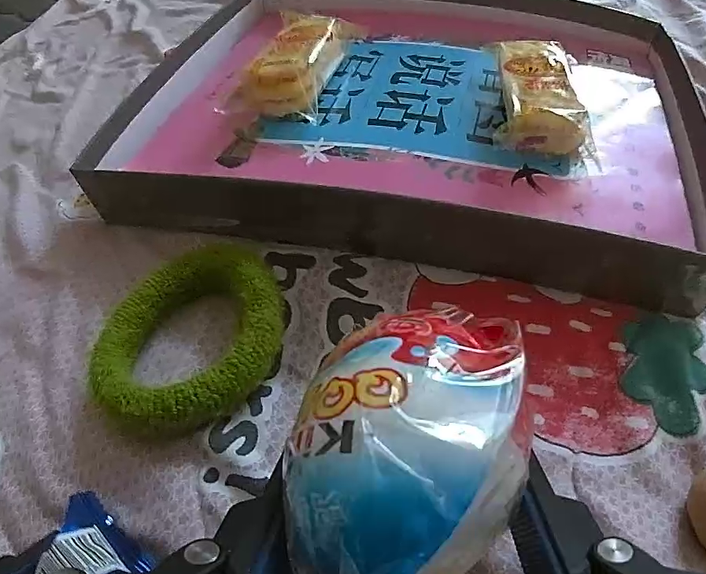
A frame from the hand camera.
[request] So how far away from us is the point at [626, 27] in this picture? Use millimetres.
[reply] Looking through the camera, the point at [626, 27] is about 261 millimetres away.
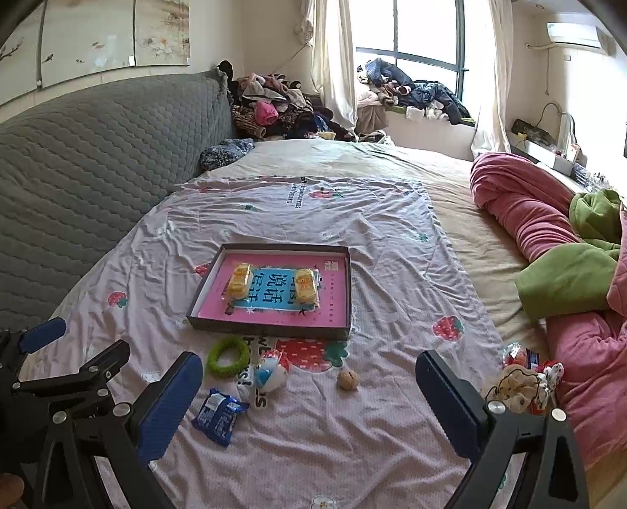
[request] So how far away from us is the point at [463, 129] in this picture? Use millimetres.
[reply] Looking through the camera, the point at [463, 129] is about 2303 millimetres away.
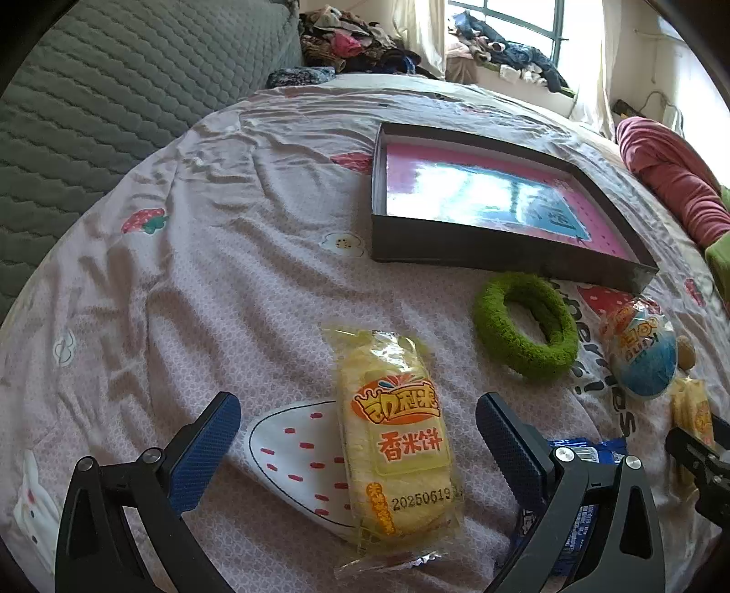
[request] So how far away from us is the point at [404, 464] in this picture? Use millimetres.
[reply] Looking through the camera, the point at [404, 464] is about 84 millimetres away.
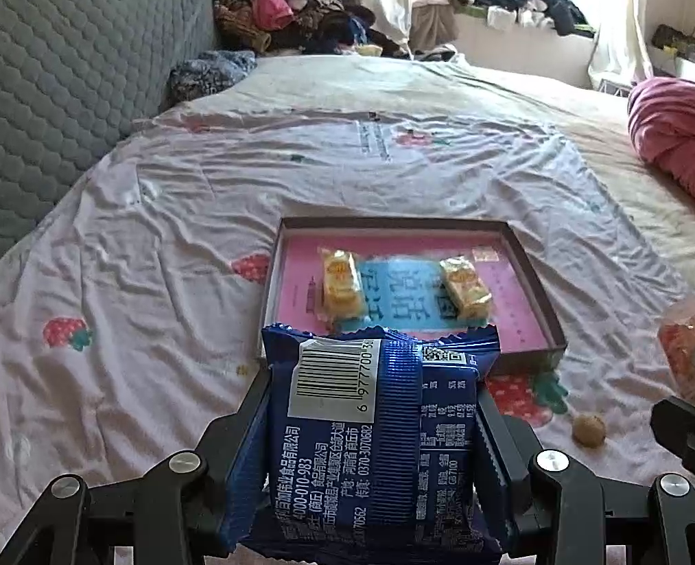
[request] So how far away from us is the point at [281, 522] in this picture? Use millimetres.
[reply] Looking through the camera, the point at [281, 522] is about 91 millimetres away.
